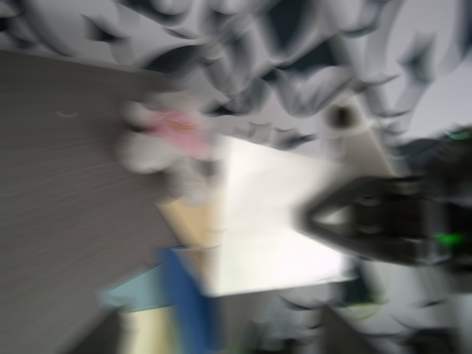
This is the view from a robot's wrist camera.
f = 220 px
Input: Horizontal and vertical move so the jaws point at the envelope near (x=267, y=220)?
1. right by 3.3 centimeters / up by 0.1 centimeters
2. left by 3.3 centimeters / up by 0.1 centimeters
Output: 1.
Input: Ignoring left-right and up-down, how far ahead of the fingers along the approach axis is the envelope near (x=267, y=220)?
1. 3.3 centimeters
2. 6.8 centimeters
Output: 2.
